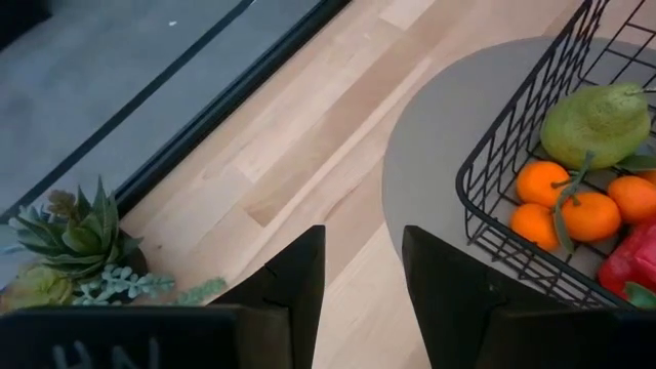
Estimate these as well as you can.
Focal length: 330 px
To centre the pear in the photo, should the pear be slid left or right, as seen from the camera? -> left
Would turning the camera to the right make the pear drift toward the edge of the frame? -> no
